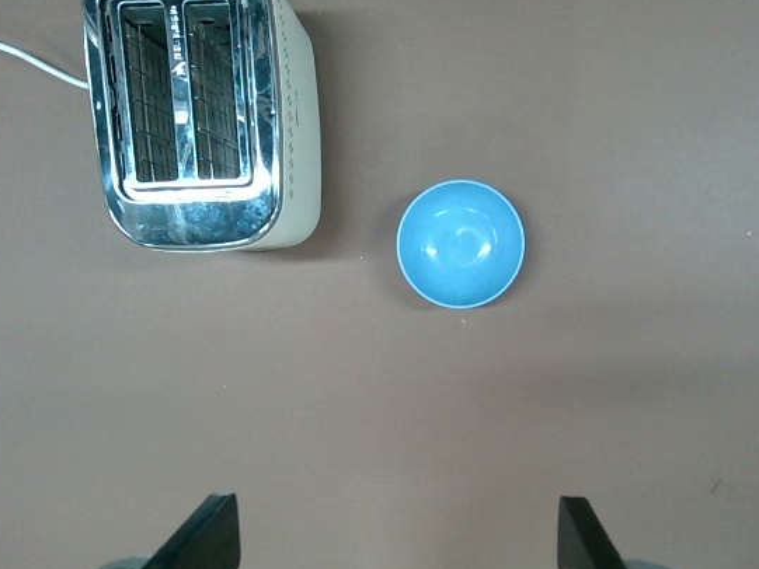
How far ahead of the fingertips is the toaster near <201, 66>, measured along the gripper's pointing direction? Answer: 31.7 centimetres.
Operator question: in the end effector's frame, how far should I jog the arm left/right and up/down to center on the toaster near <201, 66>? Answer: Left: 18.7 centimetres; up: 25.5 centimetres.
